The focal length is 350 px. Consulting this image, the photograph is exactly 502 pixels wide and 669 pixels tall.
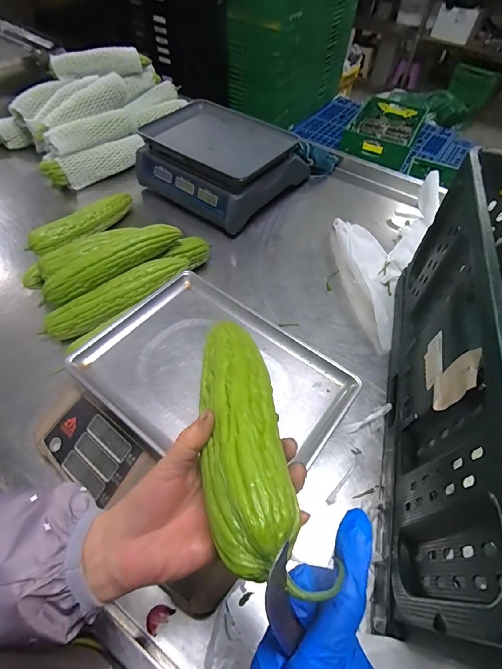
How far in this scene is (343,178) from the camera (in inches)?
37.14

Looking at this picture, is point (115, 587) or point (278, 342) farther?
point (278, 342)

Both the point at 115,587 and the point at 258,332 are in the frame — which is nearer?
the point at 115,587

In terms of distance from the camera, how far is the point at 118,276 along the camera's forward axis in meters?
0.622

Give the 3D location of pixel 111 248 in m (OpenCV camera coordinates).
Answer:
(-0.244, -0.151, 0.607)

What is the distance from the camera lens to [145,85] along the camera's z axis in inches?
40.02

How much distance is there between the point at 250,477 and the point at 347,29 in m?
2.779

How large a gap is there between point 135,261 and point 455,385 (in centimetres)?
53.1

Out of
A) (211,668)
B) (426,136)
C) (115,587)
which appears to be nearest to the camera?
(115,587)

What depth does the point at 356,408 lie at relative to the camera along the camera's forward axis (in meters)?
0.583

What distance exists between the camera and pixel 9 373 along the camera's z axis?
59.0 centimetres

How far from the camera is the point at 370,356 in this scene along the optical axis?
644mm

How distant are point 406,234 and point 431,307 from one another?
0.355 m

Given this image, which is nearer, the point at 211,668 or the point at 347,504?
the point at 211,668

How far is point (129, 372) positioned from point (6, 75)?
105.9 centimetres

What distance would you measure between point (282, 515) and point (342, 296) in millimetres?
599

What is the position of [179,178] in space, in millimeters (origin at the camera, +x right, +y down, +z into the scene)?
(-167, -364, 808)

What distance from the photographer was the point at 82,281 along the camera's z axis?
23.56 inches

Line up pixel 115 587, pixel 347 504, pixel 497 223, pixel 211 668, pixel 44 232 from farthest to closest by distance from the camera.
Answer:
pixel 44 232 > pixel 497 223 > pixel 347 504 > pixel 211 668 > pixel 115 587

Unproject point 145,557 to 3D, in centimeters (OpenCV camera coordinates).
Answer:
(-6.7, 14.1, 22.0)

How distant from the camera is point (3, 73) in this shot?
0.969 m

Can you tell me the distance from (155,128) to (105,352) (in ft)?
2.028

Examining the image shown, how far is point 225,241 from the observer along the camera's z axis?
31.72 inches
